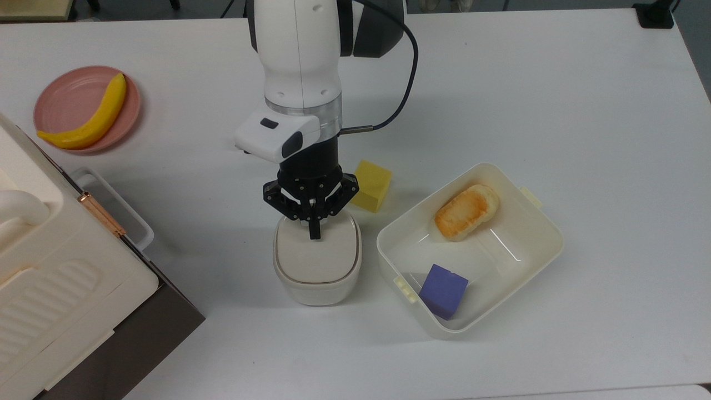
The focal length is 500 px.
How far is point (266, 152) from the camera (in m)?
0.522
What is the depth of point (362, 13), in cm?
55.8
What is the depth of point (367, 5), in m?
0.555
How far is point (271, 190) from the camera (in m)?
0.645
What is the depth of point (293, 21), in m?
0.472
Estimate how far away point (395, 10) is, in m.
0.565
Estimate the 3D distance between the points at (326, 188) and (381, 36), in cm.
20.1
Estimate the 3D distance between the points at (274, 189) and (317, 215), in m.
0.070
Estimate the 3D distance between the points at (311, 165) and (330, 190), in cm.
7.2
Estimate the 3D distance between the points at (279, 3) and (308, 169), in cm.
19.6
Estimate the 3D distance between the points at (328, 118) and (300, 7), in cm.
12.6
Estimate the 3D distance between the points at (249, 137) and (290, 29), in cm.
12.3
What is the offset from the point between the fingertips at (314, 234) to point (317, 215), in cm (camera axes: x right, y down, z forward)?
0.7, -2.8, -3.9
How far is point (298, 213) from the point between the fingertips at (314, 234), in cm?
5.4
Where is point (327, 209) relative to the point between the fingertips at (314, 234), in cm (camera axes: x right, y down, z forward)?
2.0, -3.6, -3.6
